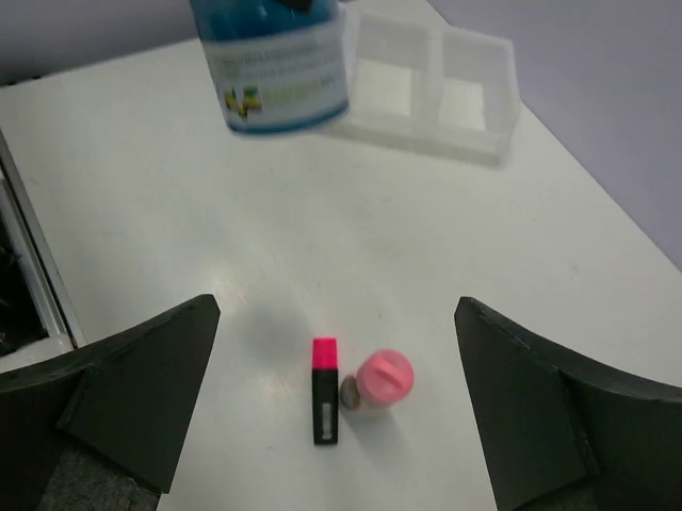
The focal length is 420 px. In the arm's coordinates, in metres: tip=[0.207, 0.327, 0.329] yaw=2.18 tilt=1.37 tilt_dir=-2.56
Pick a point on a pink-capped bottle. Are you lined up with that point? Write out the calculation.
Pink-capped bottle: pixel (382, 382)
Where the gripper would land if lowered vertically: (299, 416)
Offset right in the picture: about 0.058 m
Offset up in the picture: about 0.012 m
Picture right, in the arm's axes = (cos(yaw), sin(yaw)) = (cos(2.18), sin(2.18)) = (-0.572, 0.820)
Picture up, in the arm's axes = (-sin(yaw), cos(yaw)) = (-0.820, -0.572)
Move = offset right * picture right + offset up * picture up = 0.058 * (-0.572, 0.820) + 0.012 * (-0.820, -0.572) = (-0.043, 0.041) m
Target = tip + move = (0.207, 0.327) + (-0.043, 0.041) = (0.164, 0.368) m
Distance to move = sqrt((-0.043)^2 + 0.041^2) = 0.059 m
Lined up (within 0.02 m)? 0.059 >= 0.02, so no
